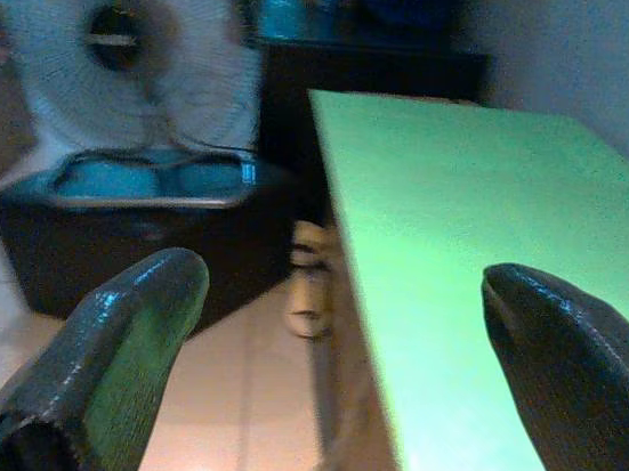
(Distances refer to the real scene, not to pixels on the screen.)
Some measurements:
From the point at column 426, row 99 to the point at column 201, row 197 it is 54.9 centimetres.
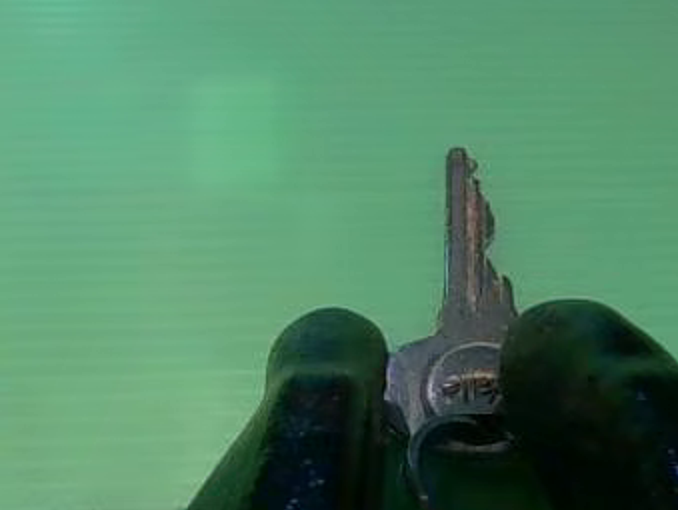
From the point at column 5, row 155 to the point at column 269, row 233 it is 4.5 centimetres.
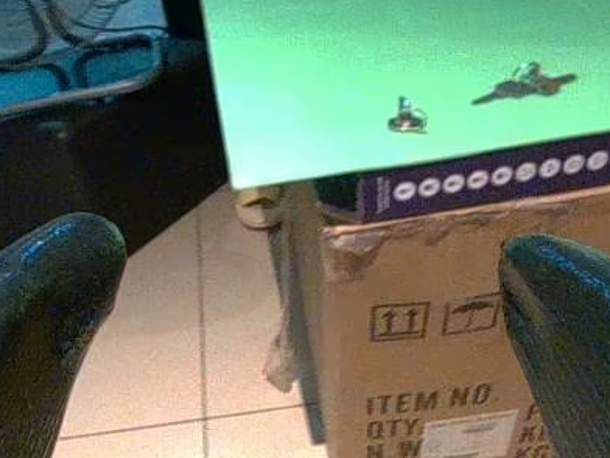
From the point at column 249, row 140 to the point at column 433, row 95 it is 15.0 centimetres.
